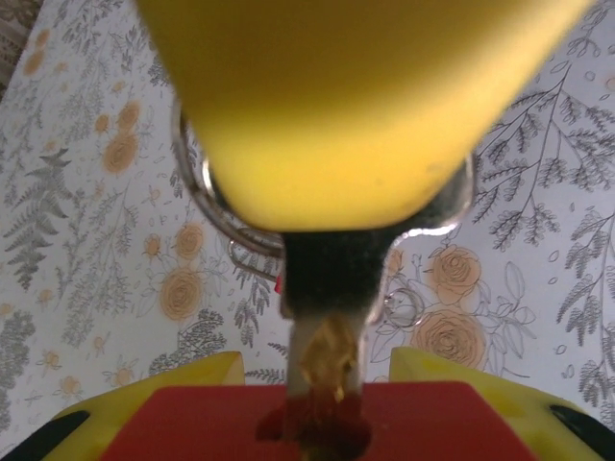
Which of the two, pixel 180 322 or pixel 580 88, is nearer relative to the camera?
pixel 580 88

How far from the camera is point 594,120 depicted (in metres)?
0.21

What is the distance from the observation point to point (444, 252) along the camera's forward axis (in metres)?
0.22

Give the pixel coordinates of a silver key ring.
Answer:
(216, 206)

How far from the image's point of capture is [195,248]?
295 millimetres

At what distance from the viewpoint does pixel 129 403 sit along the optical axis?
0.07 m

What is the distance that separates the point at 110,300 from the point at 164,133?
0.16 m

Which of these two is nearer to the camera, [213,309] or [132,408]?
[132,408]

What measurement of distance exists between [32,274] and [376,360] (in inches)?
13.82

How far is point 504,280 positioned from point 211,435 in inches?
7.39

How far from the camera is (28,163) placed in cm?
43.0

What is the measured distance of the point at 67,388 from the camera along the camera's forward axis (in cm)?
30.6

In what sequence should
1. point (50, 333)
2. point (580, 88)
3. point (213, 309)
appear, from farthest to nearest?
1. point (50, 333)
2. point (213, 309)
3. point (580, 88)

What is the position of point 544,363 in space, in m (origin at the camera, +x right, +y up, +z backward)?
(0.117, -0.067, -0.186)

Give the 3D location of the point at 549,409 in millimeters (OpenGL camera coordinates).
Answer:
(40, -30, -62)

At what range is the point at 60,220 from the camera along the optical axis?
375mm

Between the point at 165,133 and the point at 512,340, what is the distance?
1.061ft

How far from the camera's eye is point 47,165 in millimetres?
414
